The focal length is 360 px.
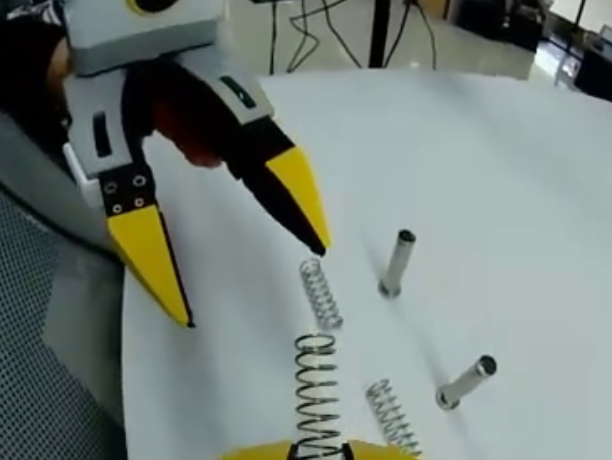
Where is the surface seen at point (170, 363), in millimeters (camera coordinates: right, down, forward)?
(-91, 86, 212)

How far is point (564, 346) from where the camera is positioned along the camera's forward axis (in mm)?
214

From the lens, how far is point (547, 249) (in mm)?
285

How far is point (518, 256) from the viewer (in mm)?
278

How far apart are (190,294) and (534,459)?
10.65 inches

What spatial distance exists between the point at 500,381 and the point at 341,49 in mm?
2513

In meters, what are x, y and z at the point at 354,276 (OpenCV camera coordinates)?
(0.036, 0.034, 0.261)

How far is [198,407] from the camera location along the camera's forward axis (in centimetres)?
19.2

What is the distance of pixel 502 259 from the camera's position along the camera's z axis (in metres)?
0.275

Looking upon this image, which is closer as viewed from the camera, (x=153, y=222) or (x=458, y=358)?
(x=153, y=222)

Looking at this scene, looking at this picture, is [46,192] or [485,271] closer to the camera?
[46,192]

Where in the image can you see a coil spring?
(317, 386)

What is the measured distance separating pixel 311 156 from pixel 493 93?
0.401m

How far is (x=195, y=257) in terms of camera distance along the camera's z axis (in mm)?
274

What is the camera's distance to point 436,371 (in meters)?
0.207

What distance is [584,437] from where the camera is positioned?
0.162 m

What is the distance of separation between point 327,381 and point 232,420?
2.49 inches

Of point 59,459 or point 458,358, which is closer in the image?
point 59,459

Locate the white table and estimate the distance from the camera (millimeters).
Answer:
[562,195], 348 millimeters
